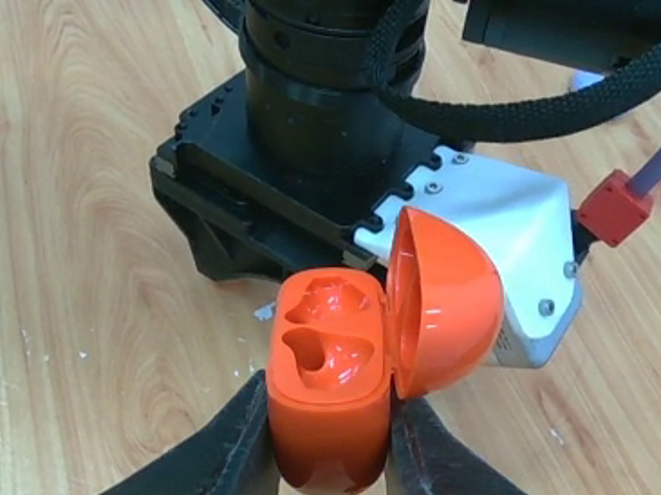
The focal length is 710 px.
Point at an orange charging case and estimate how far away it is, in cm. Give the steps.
Position in the image: (353, 338)
Endpoints: (275, 443), (461, 232)
Size in pixels = √((461 - 275)² + (443 - 232)²) = 281 px
True size ≈ 4.7 cm
Depth = focal length × true size / size in pixels = 710 × 4.7 / 281 = 11.9 cm
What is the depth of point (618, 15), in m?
0.172
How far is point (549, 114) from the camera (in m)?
0.180
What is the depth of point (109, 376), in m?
0.301
